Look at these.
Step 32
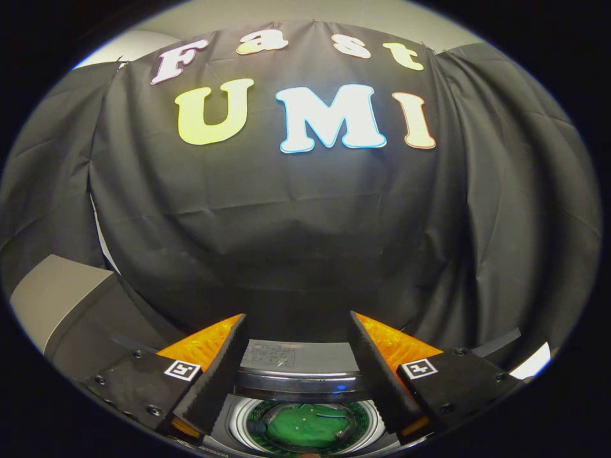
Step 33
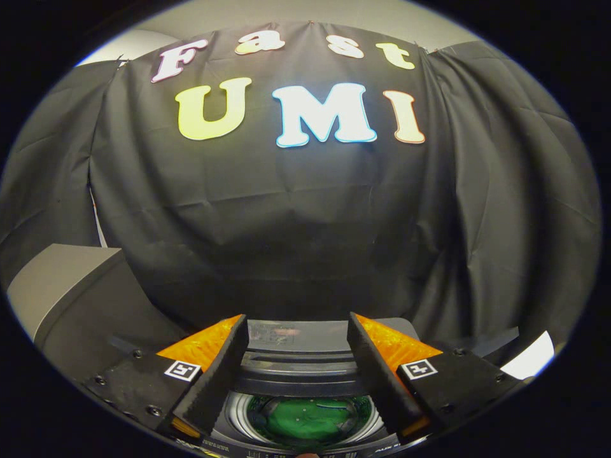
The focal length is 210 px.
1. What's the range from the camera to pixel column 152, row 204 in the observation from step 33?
Along the camera's viewing axis, pixel column 152, row 204 in the observation from step 33 is 643 millimeters out.
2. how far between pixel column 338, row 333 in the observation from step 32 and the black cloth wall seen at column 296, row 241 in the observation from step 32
In the real scene, pixel column 338, row 333 in the observation from step 32 and the black cloth wall seen at column 296, row 241 in the observation from step 32 are separated by 594 millimeters, point to point.
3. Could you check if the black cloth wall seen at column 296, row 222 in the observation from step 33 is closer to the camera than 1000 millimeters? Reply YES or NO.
YES
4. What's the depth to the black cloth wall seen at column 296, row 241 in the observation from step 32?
The depth at the black cloth wall seen at column 296, row 241 in the observation from step 32 is 715 millimeters.
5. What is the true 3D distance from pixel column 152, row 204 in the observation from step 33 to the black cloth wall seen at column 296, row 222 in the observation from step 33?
distance from pixel column 152, row 204 in the observation from step 33 to the black cloth wall seen at column 296, row 222 in the observation from step 33 is roughly 591 millimeters
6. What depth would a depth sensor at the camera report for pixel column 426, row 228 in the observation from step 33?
The range from the camera to pixel column 426, row 228 in the observation from step 33 is 808 millimeters.
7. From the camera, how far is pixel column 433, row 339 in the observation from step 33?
The distance between the lens and pixel column 433, row 339 in the observation from step 33 is 673 millimeters.
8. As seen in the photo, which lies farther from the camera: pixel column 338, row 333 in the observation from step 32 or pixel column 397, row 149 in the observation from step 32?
Between pixel column 338, row 333 in the observation from step 32 and pixel column 397, row 149 in the observation from step 32, the more distant from the lens is pixel column 338, row 333 in the observation from step 32.
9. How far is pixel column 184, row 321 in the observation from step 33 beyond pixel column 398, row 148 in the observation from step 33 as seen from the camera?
The offset in depth of pixel column 184, row 321 in the observation from step 33 relative to pixel column 398, row 148 in the observation from step 33 is 138 millimeters.
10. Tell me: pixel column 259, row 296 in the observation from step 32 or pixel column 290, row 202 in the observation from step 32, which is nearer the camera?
In the depth comparison of pixel column 259, row 296 in the observation from step 32 and pixel column 290, row 202 in the observation from step 32, the closer one is pixel column 290, row 202 in the observation from step 32.
